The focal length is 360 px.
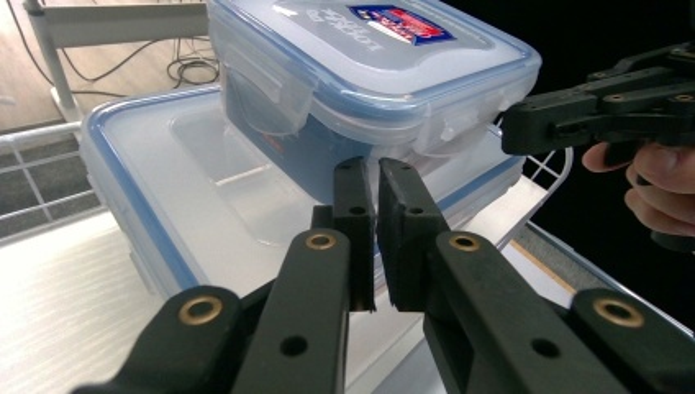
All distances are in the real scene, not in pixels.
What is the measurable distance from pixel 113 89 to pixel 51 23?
1.212 ft

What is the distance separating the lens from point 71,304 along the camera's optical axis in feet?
0.51

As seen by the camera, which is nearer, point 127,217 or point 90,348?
point 127,217

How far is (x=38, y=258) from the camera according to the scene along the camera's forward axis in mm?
167

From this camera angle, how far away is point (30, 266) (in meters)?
0.16

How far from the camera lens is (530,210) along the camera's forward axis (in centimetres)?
28.0

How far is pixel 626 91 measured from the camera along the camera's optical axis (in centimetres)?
18.3

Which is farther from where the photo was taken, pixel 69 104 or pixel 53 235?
pixel 69 104

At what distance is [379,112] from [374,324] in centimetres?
11.0

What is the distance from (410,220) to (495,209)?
21.5 cm

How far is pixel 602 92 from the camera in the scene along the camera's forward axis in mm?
180

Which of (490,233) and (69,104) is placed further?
(69,104)

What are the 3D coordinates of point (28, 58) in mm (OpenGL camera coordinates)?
(-1426, 621, -1582)

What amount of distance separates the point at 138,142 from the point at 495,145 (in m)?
0.18

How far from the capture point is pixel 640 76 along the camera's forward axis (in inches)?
7.19

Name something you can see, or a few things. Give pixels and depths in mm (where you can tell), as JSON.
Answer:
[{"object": "large container", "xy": [163, 189], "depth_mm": 131}, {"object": "small container", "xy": [369, 66]}]

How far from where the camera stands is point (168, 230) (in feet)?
0.39

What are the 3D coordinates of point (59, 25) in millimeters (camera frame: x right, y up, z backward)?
(-1027, 612, -1260)
